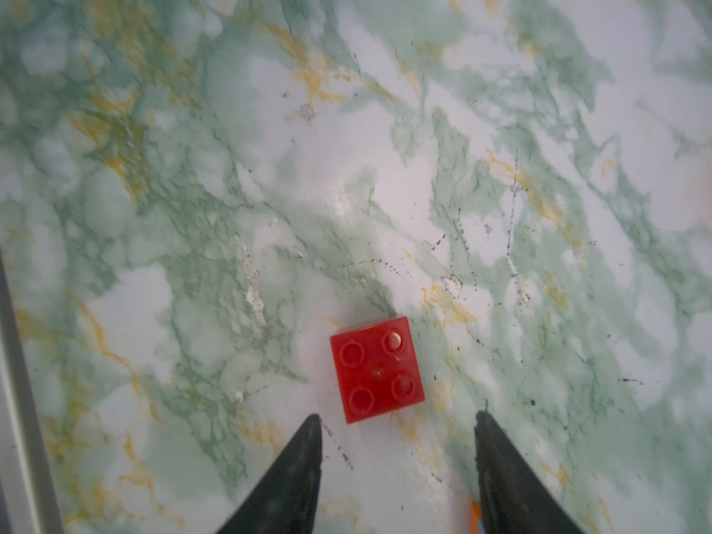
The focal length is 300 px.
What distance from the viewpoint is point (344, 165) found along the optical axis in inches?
6.47

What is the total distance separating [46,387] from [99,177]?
9.3 cm

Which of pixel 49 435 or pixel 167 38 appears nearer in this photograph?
pixel 49 435

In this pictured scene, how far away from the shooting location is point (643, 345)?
0.15 m

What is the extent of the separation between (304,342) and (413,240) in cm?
7.5

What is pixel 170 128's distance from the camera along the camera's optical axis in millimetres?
166

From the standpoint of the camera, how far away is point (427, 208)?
0.530ft

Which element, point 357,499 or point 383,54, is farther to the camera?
point 383,54

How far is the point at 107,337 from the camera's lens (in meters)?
0.15

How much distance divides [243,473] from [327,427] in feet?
0.14

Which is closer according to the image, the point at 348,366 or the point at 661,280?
the point at 348,366

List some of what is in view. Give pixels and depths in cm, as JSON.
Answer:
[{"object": "red brick", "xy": [376, 367], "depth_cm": 11.9}]

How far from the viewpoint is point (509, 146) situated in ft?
0.55

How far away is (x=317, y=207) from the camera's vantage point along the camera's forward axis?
162mm

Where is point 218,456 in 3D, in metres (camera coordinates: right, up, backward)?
(-0.063, -0.082, -0.149)

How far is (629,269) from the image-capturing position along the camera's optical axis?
0.16 metres

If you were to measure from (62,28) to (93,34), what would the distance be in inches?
0.58

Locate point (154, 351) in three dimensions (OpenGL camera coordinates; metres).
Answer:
(-0.094, -0.037, -0.154)
